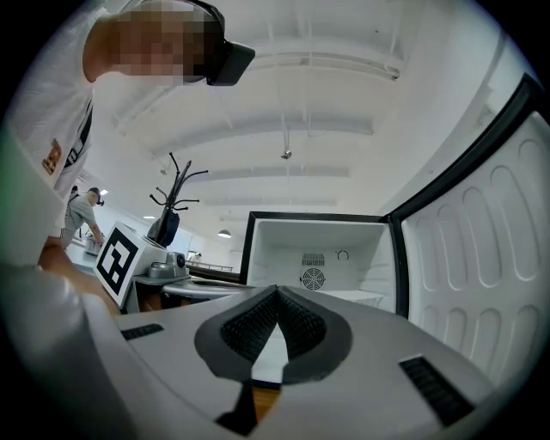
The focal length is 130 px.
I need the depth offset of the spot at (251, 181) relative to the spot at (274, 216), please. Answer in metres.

3.82 m

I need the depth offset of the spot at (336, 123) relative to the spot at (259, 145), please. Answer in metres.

-0.63 m

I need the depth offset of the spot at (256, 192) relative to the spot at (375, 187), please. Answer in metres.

2.06 m

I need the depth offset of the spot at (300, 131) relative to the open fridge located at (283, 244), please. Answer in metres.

2.07 m

